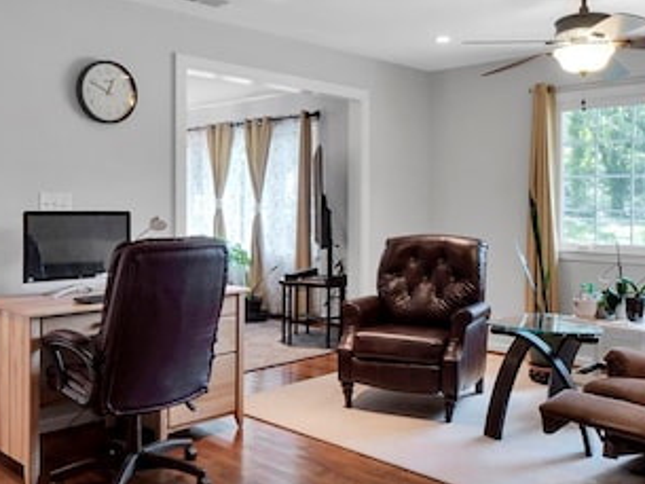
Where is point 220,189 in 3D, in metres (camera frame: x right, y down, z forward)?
(-1.17, -0.64, 8.18)

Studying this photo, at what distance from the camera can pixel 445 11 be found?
4413 millimetres

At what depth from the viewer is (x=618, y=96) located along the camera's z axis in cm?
537

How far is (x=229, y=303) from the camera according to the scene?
13.3 ft

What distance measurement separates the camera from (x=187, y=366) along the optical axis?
328 centimetres

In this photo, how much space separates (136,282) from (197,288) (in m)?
0.30

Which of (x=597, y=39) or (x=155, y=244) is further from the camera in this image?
(x=597, y=39)

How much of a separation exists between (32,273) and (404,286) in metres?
2.33

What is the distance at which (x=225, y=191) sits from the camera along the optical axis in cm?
815

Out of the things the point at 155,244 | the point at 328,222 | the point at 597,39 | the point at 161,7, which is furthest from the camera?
the point at 328,222

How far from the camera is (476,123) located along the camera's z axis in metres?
6.28

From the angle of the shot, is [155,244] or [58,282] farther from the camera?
[58,282]

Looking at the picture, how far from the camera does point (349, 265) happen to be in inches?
247

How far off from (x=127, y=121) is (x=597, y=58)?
275cm

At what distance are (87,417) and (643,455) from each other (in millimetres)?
2975

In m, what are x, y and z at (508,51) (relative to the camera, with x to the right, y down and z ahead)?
(1.55, -1.58, 5.64)

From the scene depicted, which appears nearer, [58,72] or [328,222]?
[58,72]

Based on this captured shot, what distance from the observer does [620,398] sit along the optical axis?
308 centimetres

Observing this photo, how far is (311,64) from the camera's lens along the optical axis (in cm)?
545

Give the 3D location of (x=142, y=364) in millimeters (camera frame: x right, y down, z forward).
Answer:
(-756, 501, 3093)

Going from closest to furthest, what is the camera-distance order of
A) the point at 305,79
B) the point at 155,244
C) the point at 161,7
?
the point at 155,244 → the point at 161,7 → the point at 305,79

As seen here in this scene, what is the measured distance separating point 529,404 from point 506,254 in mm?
1903

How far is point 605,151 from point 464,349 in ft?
7.93
